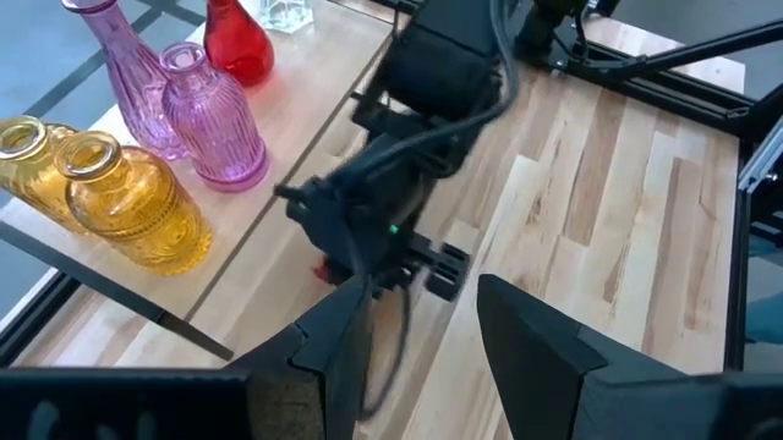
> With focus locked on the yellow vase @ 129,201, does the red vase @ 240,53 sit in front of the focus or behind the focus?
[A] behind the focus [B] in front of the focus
[A] behind the focus
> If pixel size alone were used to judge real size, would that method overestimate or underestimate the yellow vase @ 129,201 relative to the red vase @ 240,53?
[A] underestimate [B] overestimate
[B] overestimate
